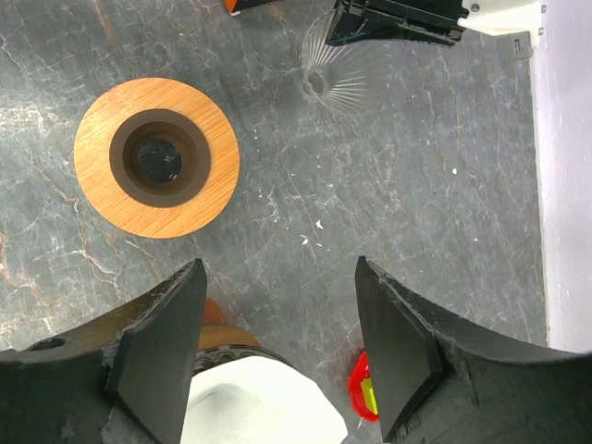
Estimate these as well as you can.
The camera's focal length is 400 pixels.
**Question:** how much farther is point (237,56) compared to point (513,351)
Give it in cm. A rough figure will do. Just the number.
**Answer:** 34

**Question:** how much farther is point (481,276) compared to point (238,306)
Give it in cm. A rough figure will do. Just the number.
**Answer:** 13

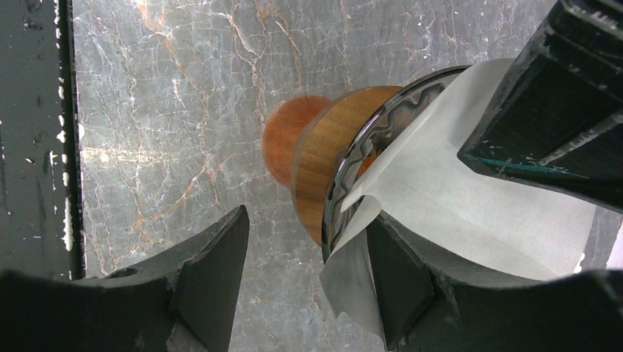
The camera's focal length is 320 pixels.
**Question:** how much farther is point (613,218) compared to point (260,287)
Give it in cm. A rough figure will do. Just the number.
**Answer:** 15

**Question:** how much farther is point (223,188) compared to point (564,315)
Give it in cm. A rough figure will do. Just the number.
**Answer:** 25

